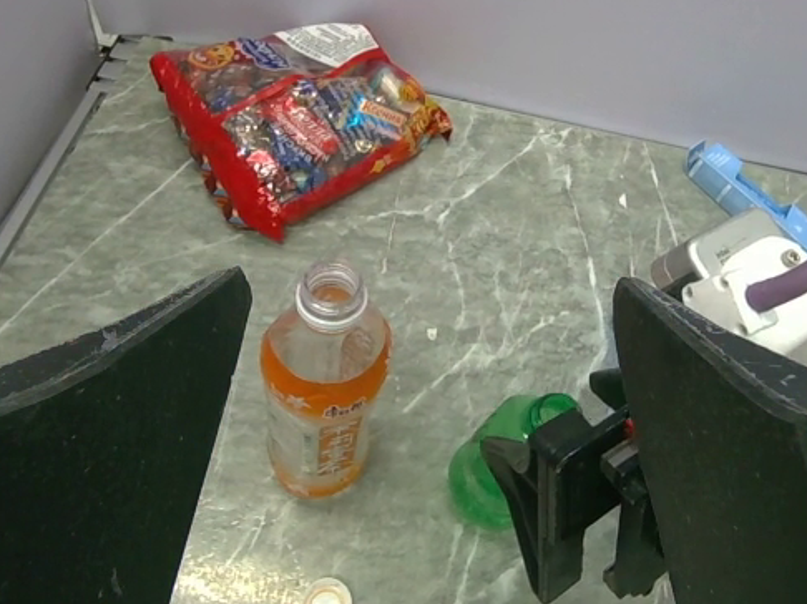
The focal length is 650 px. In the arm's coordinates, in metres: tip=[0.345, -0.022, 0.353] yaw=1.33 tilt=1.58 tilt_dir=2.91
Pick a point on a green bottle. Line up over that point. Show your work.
Green bottle: pixel (477, 493)
Where the gripper would land: (322, 577)
Gap right in the image ≈ 0.085 m
Gap up in the image ≈ 0.043 m
Image right, in the arm's axes = (cos(yaw), sin(yaw)) = (cos(1.33), sin(1.33)) = (0.238, 0.971)
Image up, in the arm's axes = (-sin(yaw), cos(yaw)) = (-0.971, 0.238)
Move = gap right × image right + gap up × image up = 0.085 × (0.238, 0.971) + 0.043 × (-0.971, 0.238) = (-0.022, 0.093) m
New position = tip + move = (0.345, -0.022) + (-0.022, 0.093) = (0.323, 0.071) m
Length of the move = √((-0.022)² + 0.093²) = 0.096 m
Lined up already (within 0.02 m)? 0.096 ≥ 0.02, so no
